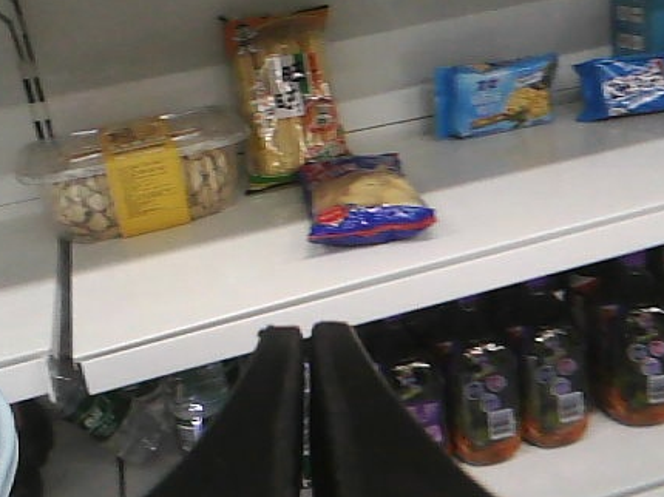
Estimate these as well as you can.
Along the camera's viewing axis, pixel (555, 473) is 80.4cm out.
From where the picture was taken, pixel (552, 232) is about 66.6cm away.
Judging by eye, pixel (522, 252) is 65.2cm from the camera.
The z-distance from the camera to pixel (14, 87) is 82.7cm.
In camera coordinates, pixel (448, 71) has a depth of 89.5cm.
The real-world distance between pixel (522, 252) and pixel (108, 320) is approximately 34.8cm.
